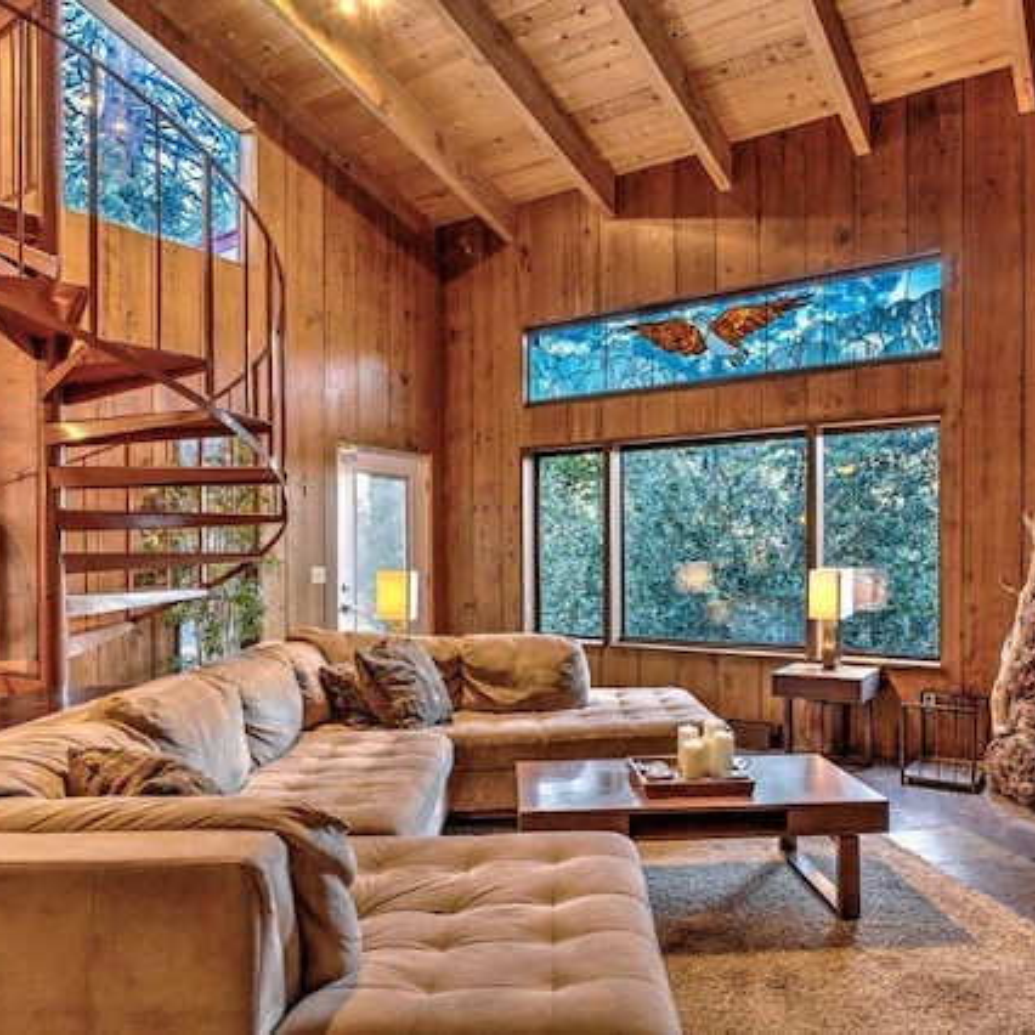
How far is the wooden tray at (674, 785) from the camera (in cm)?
270.3
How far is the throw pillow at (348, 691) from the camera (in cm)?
376.4
